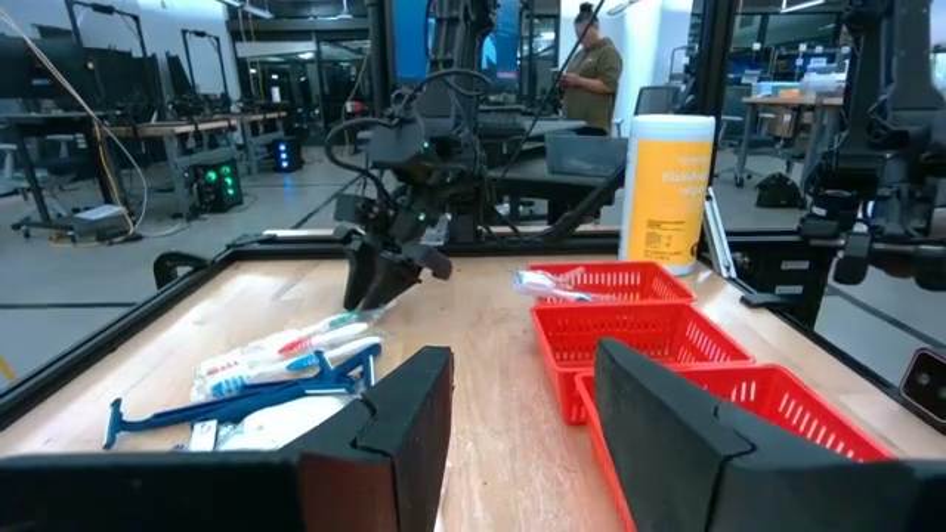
(1) Forward gap along the approach axis between gripper tips and the basket seen at 661,327? No need to be exact. Say it as you would aloud.
Solution: Three hundred fifteen millimetres.
(2) Quick one: is the basket seen at 661,327 leftward of the tool tip? Reply YES or NO.
Solution: NO.
